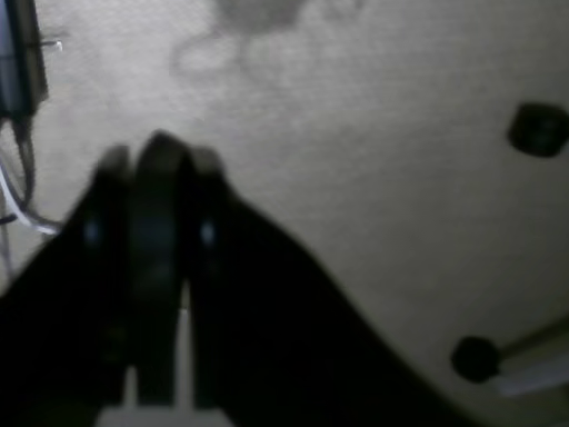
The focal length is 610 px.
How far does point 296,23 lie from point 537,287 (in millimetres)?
539

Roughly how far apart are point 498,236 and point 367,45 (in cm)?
34.1

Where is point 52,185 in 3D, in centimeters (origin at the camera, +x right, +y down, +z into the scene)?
(-27.2, -3.4, 68.1)

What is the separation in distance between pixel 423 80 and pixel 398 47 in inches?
2.08

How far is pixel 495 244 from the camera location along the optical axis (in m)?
0.882

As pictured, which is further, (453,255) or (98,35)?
(453,255)

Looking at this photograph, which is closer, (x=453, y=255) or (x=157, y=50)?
(x=157, y=50)

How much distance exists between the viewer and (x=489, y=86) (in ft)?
2.464

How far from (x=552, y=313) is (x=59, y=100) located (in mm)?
767

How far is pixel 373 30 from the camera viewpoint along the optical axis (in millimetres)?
682

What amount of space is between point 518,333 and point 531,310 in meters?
0.044

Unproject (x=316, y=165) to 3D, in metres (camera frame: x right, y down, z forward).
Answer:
(0.033, -0.058, 0.753)

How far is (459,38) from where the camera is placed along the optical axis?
711 millimetres

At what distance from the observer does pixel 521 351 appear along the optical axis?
1.013m

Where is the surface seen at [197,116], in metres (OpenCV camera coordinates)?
(-0.100, -0.110, 0.683)

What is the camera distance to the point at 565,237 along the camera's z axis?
90.4cm

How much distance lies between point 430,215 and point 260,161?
243mm

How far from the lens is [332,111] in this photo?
72.0 cm

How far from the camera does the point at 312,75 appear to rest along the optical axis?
69.1 cm

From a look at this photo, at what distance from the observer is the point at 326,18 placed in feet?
2.169
